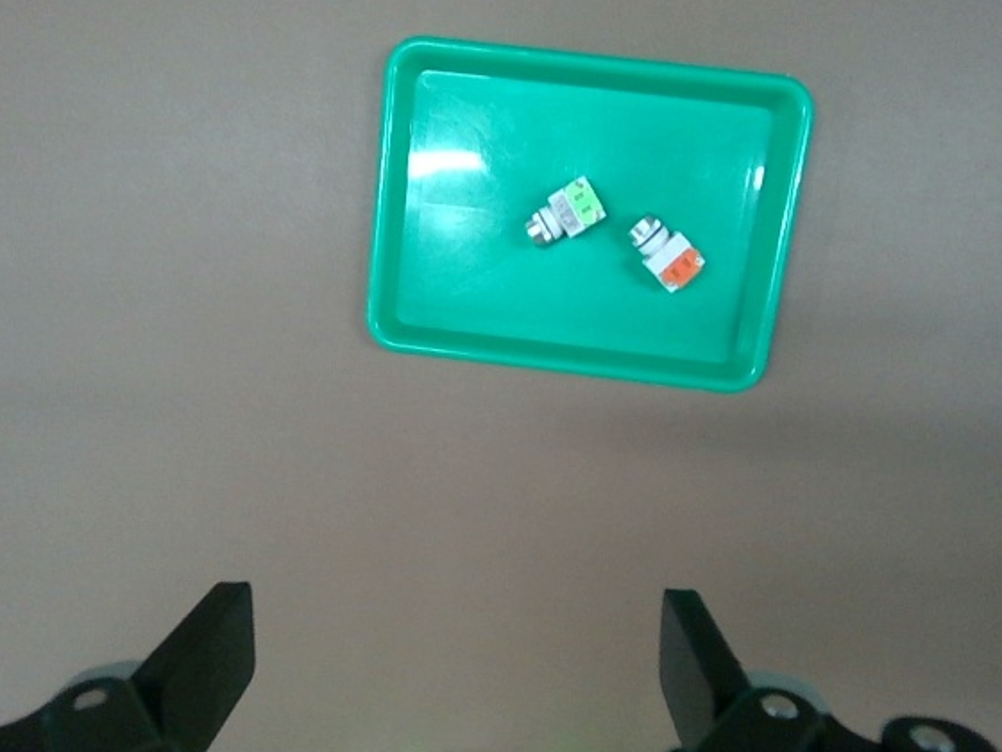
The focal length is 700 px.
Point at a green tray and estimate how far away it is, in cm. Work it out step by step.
Location: (489, 126)
Endpoints: (378, 192), (790, 237)
Span in pixels = sqrt((790 - 378)^2 + (237 - 192)^2) = 414 px
Real span ≈ 33.6 cm
Depth = focal length * real span / span in pixels = 700 * 33.6 / 414 = 56.8 cm
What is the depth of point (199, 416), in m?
0.638
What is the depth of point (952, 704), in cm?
65.2
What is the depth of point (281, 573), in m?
0.665
